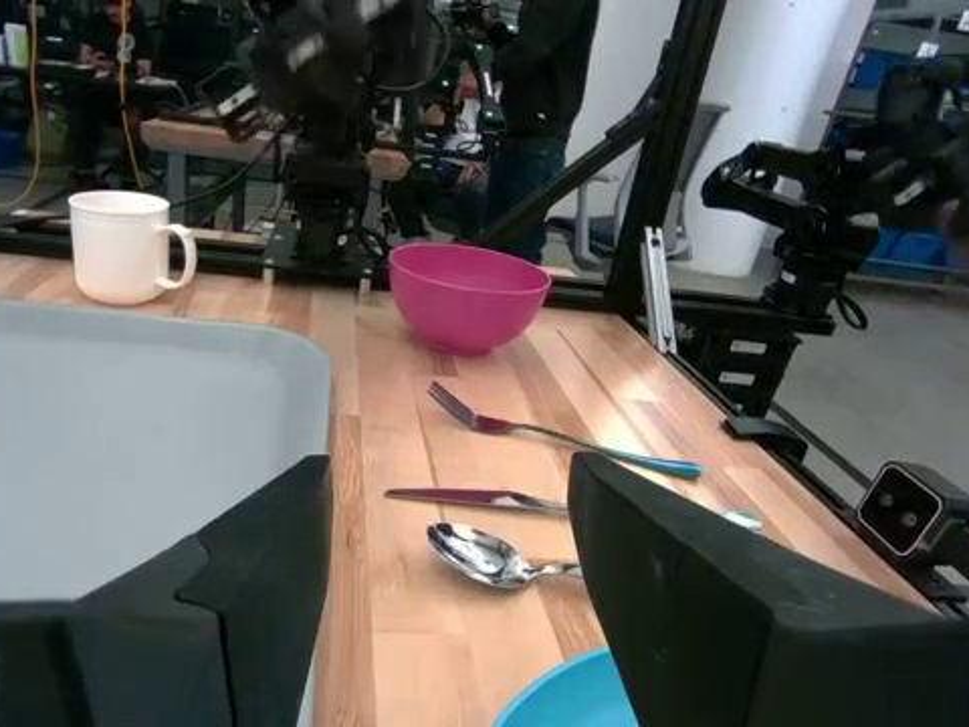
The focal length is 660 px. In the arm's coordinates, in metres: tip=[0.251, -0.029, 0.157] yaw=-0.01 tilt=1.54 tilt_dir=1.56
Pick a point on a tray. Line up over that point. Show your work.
Tray: pixel (1, 443)
Going straight down, the gripper lands: below the picture
Offset right in the picture ≈ -0.224 m
Offset up in the picture ≈ 0.243 m
Picture right, in the arm's axes = (cos(yaw), sin(yaw)) = (cos(-0.01), sin(-0.01)) = (1.000, -0.010)
Picture up, in the arm's axes = (-sin(yaw), cos(yaw)) = (0.010, 1.000)
Move = offset right * picture right + offset up * picture up = -0.224 * (1.000, -0.010) + 0.243 * (0.010, 1.000) = (-0.222, 0.245) m
Target = tip + move = (0.251, -0.029) + (-0.222, 0.245) = (0.029, 0.216) m
Length of the move = sqrt((-0.222)^2 + 0.245^2) = 0.331 m
Lined up already (within 0.02 m)? 0.331 >= 0.02, so no
